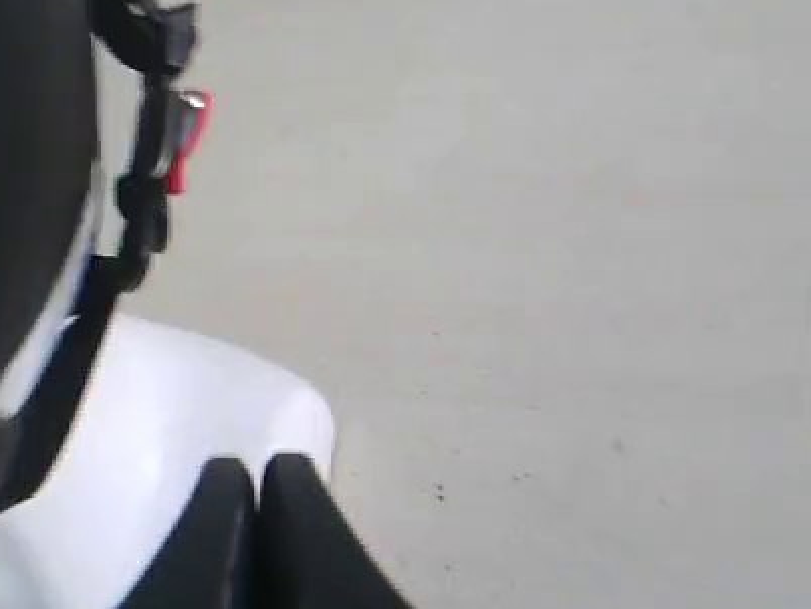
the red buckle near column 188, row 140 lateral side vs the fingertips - Left.
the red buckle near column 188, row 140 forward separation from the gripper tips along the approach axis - 0.16 meters.
